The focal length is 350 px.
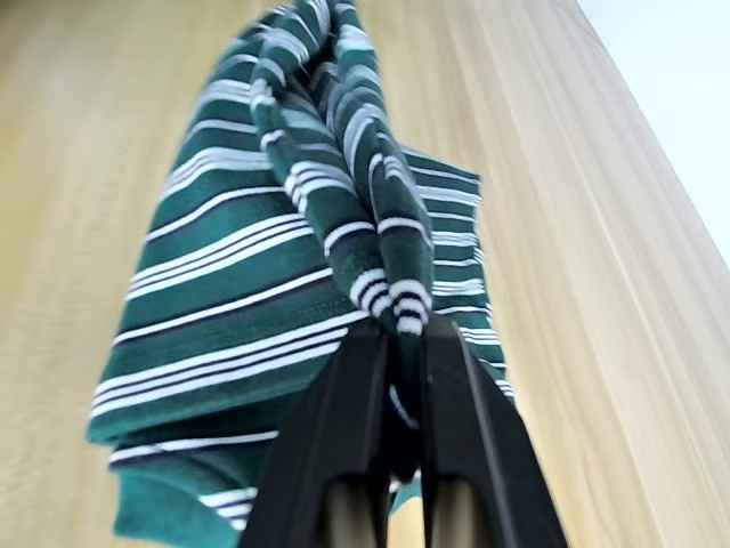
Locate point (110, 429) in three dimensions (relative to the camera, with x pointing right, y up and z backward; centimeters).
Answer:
(-8.7, -4.6, -11.5)

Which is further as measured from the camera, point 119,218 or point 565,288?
point 565,288

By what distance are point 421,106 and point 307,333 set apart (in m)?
0.30

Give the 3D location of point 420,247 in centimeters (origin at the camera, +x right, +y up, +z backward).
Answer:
(1.2, 1.1, -8.5)

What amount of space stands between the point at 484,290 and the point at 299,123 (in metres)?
0.18

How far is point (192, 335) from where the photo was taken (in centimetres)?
12.9

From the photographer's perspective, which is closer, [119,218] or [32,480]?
[32,480]

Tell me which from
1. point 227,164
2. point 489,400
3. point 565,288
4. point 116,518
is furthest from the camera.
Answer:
point 565,288

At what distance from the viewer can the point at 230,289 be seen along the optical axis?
5.26 inches

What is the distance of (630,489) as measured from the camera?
0.27m

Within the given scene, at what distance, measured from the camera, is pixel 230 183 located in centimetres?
14.4

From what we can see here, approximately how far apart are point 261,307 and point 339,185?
0.05 m

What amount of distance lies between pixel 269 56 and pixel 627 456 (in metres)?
0.37

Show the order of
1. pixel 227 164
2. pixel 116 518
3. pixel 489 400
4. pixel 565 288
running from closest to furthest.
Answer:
pixel 489 400 < pixel 116 518 < pixel 227 164 < pixel 565 288

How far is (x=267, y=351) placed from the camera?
0.405ft

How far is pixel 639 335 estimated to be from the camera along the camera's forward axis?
1.171 ft

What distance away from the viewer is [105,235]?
0.594 ft

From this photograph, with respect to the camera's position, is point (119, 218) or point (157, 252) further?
point (119, 218)

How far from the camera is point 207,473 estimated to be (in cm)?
10.9

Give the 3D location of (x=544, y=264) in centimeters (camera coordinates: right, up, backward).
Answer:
(16.5, 2.6, -33.1)

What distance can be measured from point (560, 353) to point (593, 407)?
1.92 inches

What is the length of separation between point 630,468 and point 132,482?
0.34 metres

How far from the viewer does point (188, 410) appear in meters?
0.12
